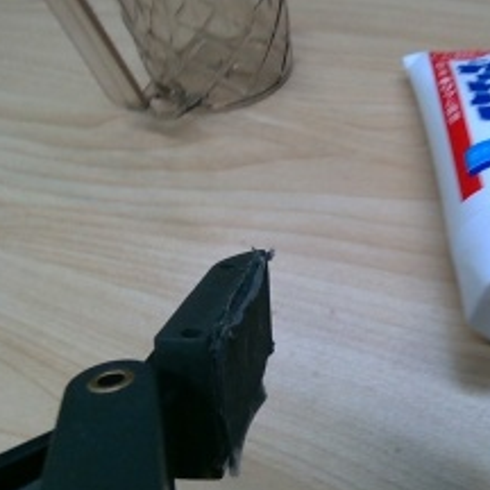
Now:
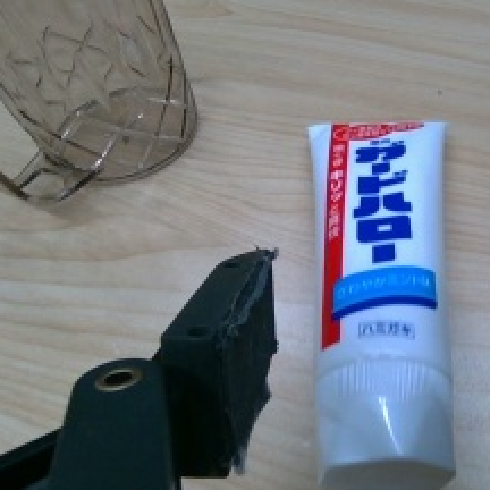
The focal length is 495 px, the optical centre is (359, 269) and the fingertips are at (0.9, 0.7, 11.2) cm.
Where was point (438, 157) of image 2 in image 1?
out of view
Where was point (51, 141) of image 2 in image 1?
[163, 71]
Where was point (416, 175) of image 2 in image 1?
out of view
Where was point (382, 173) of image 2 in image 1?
[488, 79]
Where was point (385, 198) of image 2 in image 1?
out of view
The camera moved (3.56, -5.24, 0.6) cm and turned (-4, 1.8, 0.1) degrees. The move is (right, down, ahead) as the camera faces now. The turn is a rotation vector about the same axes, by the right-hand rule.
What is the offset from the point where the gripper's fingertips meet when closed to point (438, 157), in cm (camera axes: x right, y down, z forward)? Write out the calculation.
Match in image 1: out of view, so can't triangulate
Estimated depth ≈ 19.4 cm
Right of the camera = (x − centre x) × depth ÷ focal length = (438 − 359) × 19.4 ÷ 495 = 3.1 cm
Down from the camera = (y − centre y) × depth ÷ focal length = (157 − 269) × 19.4 ÷ 495 = -4.4 cm
Offset = (right, down, depth) − fingertips = (3.1, -4.4, 19.4) − (0.9, 0.7, 11.2) = (2.2, -5.1, 8.2) cm
Would the fingertips close on that exact spot? no
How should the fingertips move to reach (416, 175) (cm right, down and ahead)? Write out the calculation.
Match in image 1: out of view, so can't triangulate
Estimated depth ≈ 17.9 cm
Right of the camera = (x − centre x) × depth ÷ focal length = (416 − 359) × 17.9 ÷ 495 = 2.1 cm
Down from the camera = (y − centre y) × depth ÷ focal length = (175 − 269) × 17.9 ÷ 495 = -3.4 cm
Offset = (right, down, depth) − fingertips = (2.1, -3.4, 17.9) − (0.9, 0.7, 11.2) = (1.2, -4.1, 6.7) cm
Would the fingertips close on that exact spot? no
